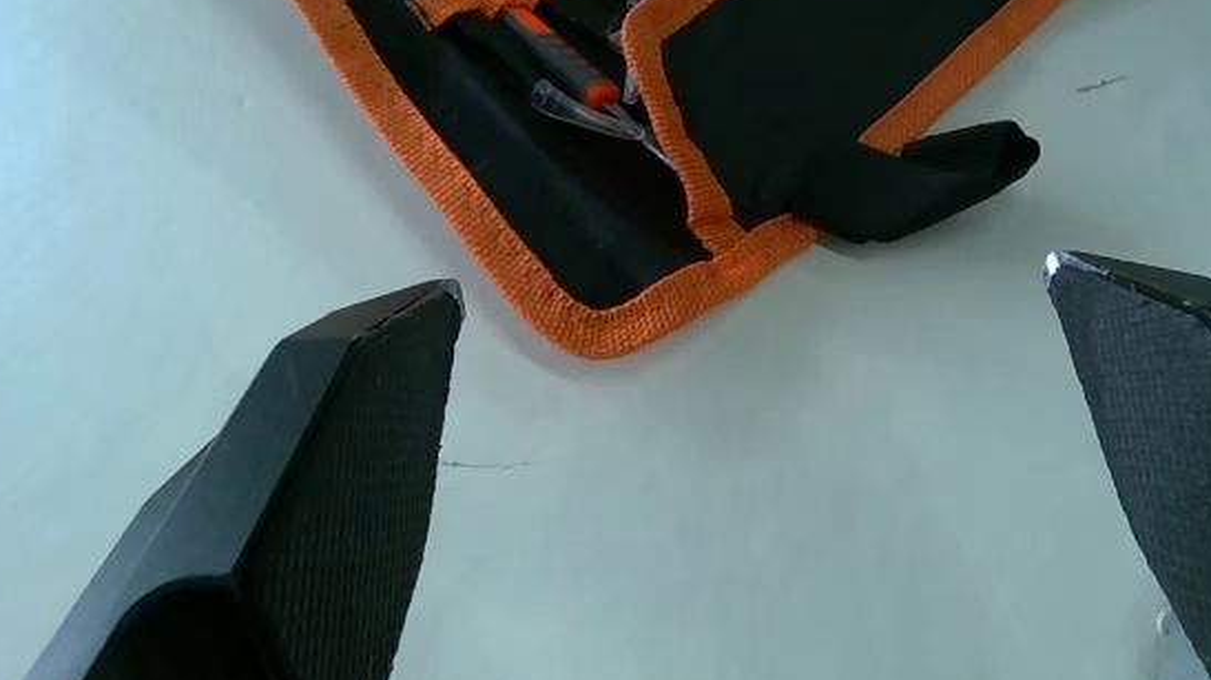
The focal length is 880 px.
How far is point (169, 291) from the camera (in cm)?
17.5
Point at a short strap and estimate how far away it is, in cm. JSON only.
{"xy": [937, 167], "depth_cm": 18.3}
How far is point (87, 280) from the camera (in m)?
0.175
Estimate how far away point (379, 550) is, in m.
0.076
